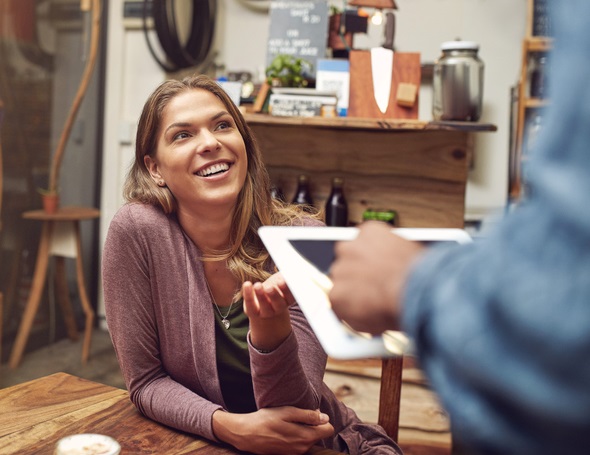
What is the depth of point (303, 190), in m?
2.697
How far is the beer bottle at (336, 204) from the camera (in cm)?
264.3
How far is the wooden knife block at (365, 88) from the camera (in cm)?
247.9
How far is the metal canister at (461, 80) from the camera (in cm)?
240.6
